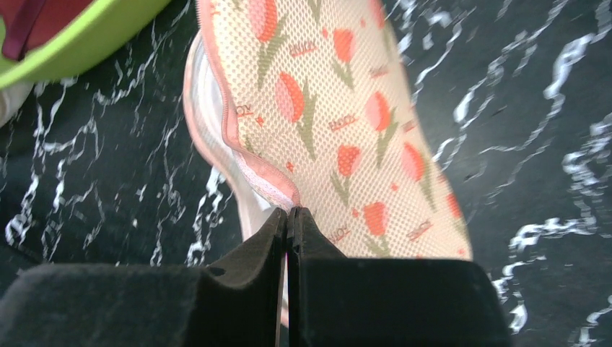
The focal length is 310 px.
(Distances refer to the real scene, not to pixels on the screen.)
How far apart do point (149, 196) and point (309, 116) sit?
0.23 metres

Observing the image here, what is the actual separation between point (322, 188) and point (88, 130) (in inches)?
11.37

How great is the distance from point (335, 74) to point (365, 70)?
0.098ft

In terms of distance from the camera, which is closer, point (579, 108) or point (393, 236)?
point (393, 236)

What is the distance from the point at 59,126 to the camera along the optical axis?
1.094 feet

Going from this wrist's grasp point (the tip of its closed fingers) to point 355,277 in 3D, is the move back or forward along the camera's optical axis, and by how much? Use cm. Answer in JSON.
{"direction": "back", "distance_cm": 11.6}

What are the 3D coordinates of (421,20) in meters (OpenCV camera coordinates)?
(0.099, -0.133, 0.265)

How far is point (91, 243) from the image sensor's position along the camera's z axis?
0.34 m

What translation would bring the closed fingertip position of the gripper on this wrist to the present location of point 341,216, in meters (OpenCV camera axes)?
(0.029, 0.006, 0.034)

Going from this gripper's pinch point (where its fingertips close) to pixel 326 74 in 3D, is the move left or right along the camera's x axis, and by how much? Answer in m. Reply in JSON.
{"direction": "right", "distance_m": 0.020}

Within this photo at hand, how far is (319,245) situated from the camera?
3.66 inches

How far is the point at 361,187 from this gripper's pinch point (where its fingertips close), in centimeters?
6.2

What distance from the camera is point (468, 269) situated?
0.04m

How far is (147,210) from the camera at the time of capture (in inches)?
12.88

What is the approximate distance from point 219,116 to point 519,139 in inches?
10.28

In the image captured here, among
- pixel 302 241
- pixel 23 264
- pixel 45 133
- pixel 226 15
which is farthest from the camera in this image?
pixel 23 264

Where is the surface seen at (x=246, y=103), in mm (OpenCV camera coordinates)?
(-30, -37, 157)

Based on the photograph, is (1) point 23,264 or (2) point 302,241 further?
(1) point 23,264

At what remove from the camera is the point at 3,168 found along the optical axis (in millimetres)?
351

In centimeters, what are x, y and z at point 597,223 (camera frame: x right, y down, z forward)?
(24.4, 3.9, 26.0)

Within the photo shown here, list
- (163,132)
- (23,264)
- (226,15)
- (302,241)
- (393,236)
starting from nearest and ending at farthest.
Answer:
1. (302,241)
2. (226,15)
3. (393,236)
4. (163,132)
5. (23,264)

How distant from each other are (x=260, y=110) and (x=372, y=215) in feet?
0.30

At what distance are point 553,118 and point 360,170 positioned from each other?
0.19 meters

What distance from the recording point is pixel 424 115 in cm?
27.3

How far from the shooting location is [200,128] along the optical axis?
29.9 centimetres

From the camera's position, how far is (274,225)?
0.365 ft

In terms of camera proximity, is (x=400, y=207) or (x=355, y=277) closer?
(x=355, y=277)
